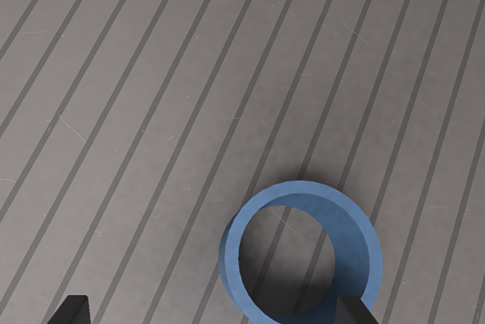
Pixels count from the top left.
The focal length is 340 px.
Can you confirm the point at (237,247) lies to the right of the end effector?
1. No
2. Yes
2.

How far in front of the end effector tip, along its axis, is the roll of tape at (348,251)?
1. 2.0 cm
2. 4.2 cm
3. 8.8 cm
3.

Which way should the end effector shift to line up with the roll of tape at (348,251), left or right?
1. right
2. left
1.

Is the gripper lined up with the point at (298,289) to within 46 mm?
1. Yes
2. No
2.

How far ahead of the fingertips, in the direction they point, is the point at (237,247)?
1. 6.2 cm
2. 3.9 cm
1.

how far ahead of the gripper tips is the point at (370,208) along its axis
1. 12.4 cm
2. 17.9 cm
1.

